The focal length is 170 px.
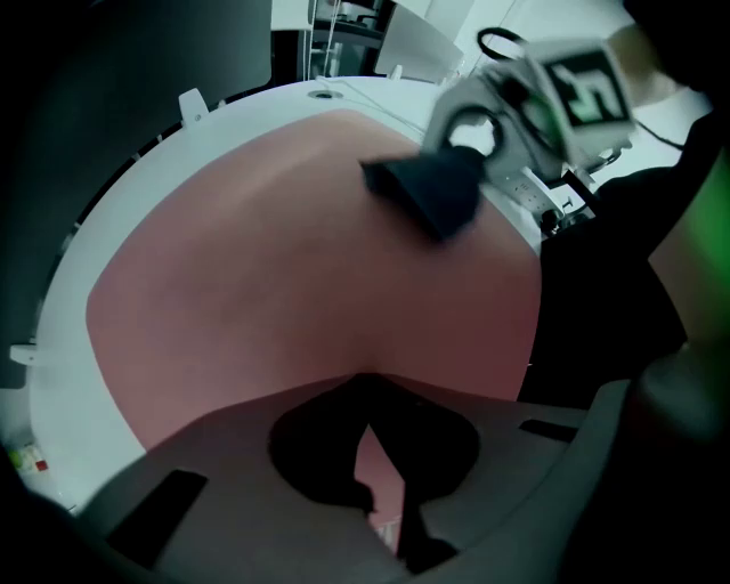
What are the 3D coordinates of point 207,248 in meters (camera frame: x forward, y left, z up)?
(0.094, 0.110, 0.032)

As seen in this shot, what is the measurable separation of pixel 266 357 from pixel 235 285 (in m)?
0.05

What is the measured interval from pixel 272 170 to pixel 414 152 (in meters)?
0.17

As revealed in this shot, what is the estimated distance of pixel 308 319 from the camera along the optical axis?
0.10 meters

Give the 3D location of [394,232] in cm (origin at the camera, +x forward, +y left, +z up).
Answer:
(13.5, -2.5, 5.0)

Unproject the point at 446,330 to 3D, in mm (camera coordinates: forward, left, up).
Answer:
(120, -62, -28)

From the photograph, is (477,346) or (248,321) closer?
(248,321)

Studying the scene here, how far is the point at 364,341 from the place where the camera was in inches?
4.11

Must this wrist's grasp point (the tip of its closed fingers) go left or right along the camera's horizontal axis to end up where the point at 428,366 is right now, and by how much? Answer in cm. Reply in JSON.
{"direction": "right", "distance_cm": 3.6}

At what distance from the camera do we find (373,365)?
0.332 feet

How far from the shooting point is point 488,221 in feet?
0.58

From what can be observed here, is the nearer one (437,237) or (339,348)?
(339,348)

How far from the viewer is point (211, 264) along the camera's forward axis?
0.303 ft

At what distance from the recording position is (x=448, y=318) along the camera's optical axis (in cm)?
12.4

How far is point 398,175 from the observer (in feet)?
0.35

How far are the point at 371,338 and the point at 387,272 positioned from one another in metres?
0.05

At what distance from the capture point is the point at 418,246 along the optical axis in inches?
5.37

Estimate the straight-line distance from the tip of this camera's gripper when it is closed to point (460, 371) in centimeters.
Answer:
6.4

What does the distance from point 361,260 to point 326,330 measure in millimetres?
53

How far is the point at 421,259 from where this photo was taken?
0.438 feet

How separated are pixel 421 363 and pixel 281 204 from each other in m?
0.16

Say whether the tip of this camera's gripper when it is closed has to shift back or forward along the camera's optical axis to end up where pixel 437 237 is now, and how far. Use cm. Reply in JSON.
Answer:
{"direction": "forward", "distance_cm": 3.6}

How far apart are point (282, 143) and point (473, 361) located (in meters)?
0.28

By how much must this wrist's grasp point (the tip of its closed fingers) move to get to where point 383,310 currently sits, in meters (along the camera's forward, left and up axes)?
(0.004, -0.005, 0.042)
